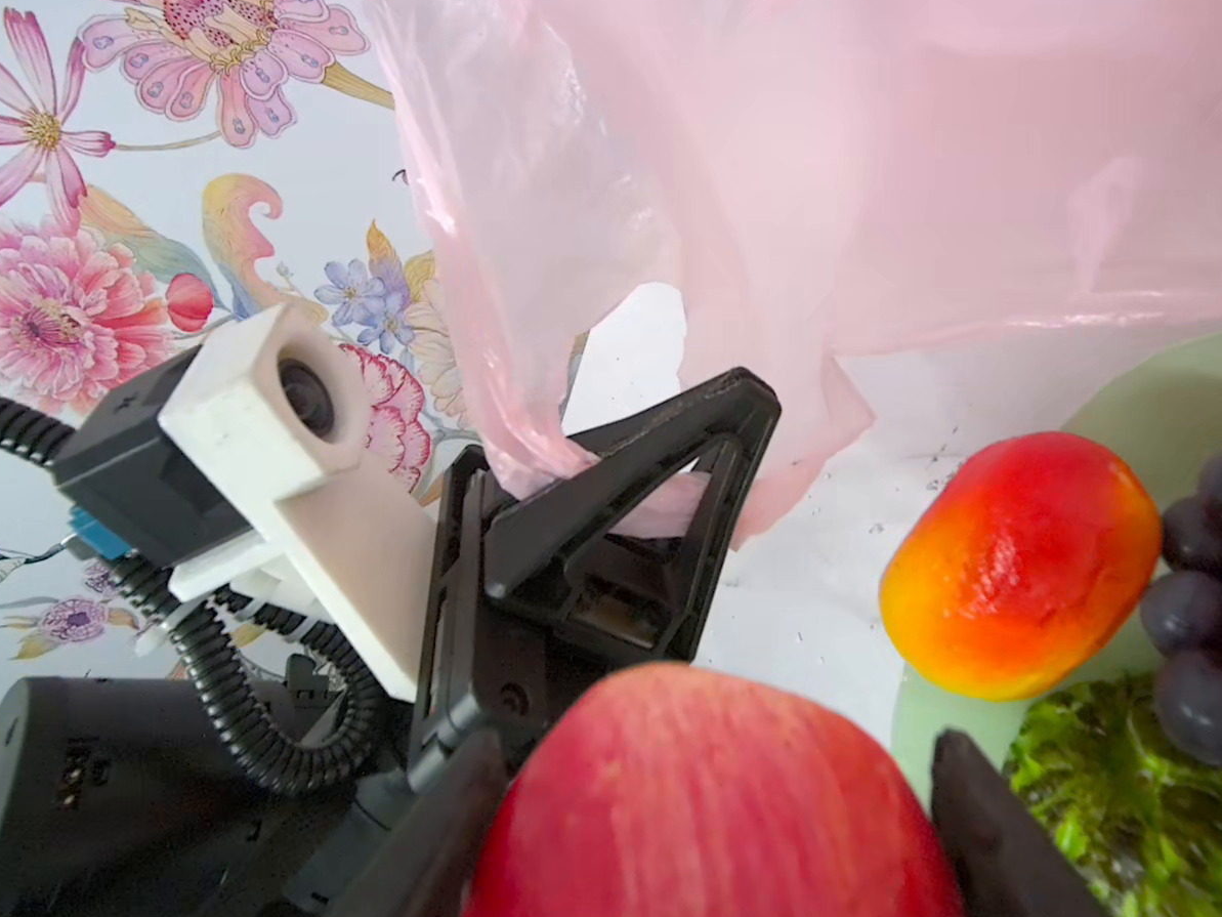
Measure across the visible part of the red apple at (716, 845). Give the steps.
Actual span ≈ 5.1 cm
Opposite edges: (485, 845), (938, 845)
Span in the image = 938 − 485 = 453 px
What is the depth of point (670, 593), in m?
0.194
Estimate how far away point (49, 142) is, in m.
0.421
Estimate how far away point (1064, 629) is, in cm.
15.3
